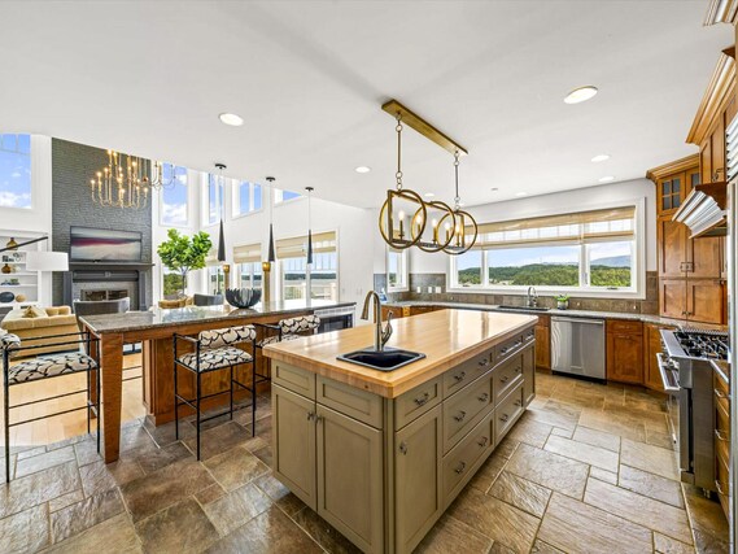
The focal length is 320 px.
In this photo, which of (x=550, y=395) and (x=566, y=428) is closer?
(x=566, y=428)

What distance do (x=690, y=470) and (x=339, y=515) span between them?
7.25 ft

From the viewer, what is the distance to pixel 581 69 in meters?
1.86

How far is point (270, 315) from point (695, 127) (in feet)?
13.2

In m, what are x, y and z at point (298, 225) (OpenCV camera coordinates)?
(-1.55, -1.14, 7.00)

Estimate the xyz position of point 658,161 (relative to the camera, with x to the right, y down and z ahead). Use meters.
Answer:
(3.05, -1.22, 3.44)

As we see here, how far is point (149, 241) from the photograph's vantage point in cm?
950

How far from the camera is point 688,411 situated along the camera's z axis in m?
2.06

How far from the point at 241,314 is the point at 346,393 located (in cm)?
199

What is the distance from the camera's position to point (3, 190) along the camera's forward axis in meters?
7.19

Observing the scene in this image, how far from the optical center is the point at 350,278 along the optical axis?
6.06m

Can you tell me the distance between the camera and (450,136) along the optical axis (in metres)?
2.75

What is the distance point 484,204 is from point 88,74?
509cm

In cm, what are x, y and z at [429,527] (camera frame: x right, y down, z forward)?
(30, 126, 161)

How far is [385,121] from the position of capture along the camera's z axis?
2454mm

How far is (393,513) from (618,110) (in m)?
2.95

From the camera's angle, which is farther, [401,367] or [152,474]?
[152,474]

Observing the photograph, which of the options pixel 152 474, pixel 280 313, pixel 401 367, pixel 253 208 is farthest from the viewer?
pixel 253 208

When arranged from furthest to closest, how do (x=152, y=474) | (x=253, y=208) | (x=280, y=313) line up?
1. (x=253, y=208)
2. (x=280, y=313)
3. (x=152, y=474)

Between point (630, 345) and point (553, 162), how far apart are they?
2.33 metres

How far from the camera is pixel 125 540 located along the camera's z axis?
1583 mm

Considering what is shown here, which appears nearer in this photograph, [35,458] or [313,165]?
[35,458]

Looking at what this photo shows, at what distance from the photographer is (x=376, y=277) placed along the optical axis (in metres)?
5.72
